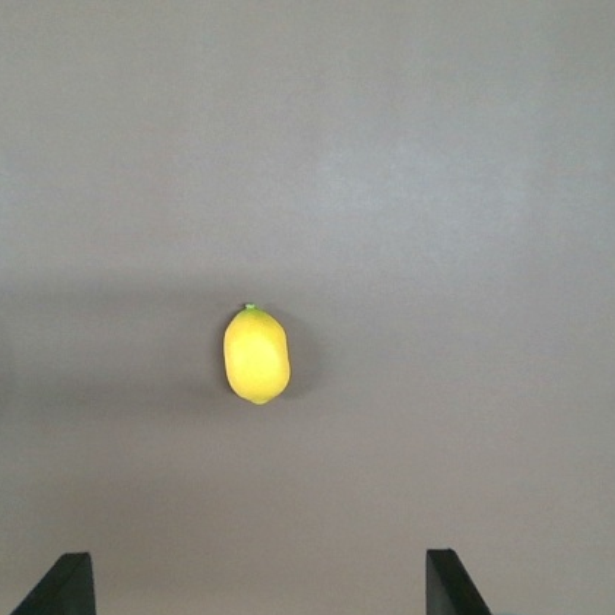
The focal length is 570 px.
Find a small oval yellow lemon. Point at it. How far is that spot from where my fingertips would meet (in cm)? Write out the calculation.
Where the fingertips would meet: at (261, 558), depth ≈ 16.4 cm
Small oval yellow lemon: at (254, 336), depth ≈ 49.9 cm
Ahead = object depth - fingertip depth = 49.9 - 16.4 = 33.5 cm
Right of the fingertips ≈ -2.8 cm
Down from the fingertips ≈ -7.4 cm
Total distance = sqrt(ahead^2 + right^2 + down^2) = sqrt(33.5^2 + (-2.8)^2 + (-7.4)^2) = 34.4 cm
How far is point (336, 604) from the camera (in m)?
0.606
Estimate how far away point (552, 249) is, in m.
0.533
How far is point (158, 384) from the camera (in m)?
0.562
